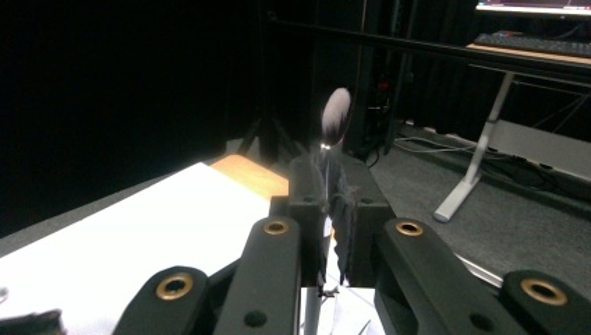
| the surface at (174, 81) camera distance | 1183 mm |
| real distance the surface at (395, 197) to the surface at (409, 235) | 1569 mm |
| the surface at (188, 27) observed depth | 1151 mm |
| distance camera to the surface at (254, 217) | 534 mm |
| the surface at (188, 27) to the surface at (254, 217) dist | 939 mm |
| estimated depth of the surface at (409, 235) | 68 mm |
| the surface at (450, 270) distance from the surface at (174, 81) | 1282 mm |
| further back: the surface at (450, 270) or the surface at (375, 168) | the surface at (375, 168) |
